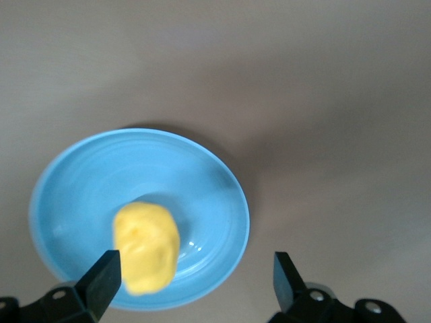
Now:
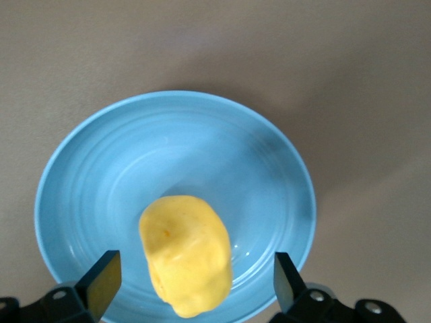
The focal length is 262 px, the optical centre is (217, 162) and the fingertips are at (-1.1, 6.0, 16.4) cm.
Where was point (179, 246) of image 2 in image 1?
[141, 243]
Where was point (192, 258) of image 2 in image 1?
[148, 253]
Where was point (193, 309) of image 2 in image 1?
[141, 289]
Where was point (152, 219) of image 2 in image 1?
[125, 219]
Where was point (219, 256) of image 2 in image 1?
[168, 254]
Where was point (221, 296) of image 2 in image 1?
[164, 283]
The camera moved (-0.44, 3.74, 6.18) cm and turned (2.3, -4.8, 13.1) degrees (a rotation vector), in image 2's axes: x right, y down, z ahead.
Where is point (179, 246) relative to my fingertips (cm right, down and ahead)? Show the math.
Match in image 1: (141, 243)
Lens distortion: small
With the camera's turn undone = (141, 243) rotated by (-2.3, 4.8, -13.1) degrees = (184, 266)
Shift in y = 266 - 246 = 20 px
Pixels from centre = 266 - 162 = 104 px
Depth = (focal length * move down - pixels from centre * move ahead) / shift = (262 * 3.74 - 104 * 6.18) / 20 = (979.88 - 642.72) / 20 = 337.16 / 20 = 16.9 cm
Right of the camera = (x - centre x) * depth / focal length = (179 - 217) * 16.9 / 262 = -2.5 cm
Down from the camera = (y - centre y) * depth / focal length = (246 - 162) * 16.9 / 262 = 5.4 cm
From the fingertips = (right, down, depth) - fingertips = (-2.5, 5.4, 16.9) - (-1.1, 6.0, 16.4) = (-1.4, -0.6, 0.5) cm
Between the fingers? maybe
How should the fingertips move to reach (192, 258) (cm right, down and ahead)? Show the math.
Match in image 1: (148, 253)
Lens distortion: small, but there's too little parallax to triangulate reliably
Depth ≈ 17.3 cm
Right of the camera = (x - centre x) * depth / focal length = (192 - 217) * 17.3 / 262 = -1.7 cm
Down from the camera = (y - centre y) * depth / focal length = (258 - 162) * 17.3 / 262 = 6.3 cm
From the fingertips = (right, down, depth) - fingertips = (-1.7, 6.3, 17.3) - (-1.1, 6.0, 16.4) = (-0.6, 0.3, 0.9) cm
Between the fingers? maybe
